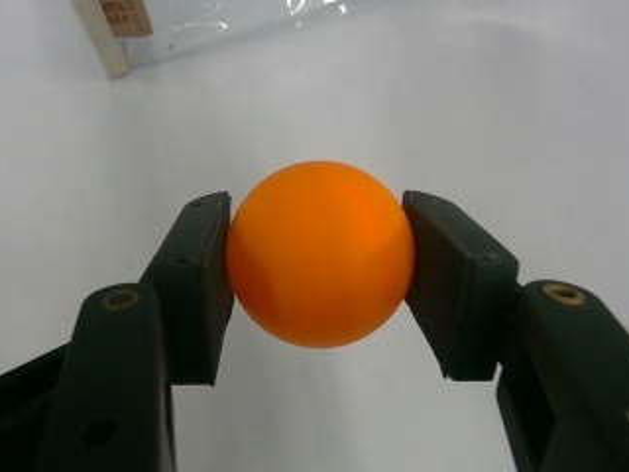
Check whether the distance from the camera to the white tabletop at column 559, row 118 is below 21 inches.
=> Yes.
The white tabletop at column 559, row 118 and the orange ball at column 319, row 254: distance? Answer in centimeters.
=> My estimate is 19.5 centimeters.
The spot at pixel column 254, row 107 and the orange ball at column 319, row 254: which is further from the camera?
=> Farther: the spot at pixel column 254, row 107
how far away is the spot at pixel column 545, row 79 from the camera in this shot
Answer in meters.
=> It's roughly 0.225 meters from the lens.
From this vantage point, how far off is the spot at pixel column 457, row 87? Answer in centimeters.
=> I'd estimate 22.3 centimeters.
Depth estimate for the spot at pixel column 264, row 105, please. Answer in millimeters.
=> I'd say 220 millimeters.
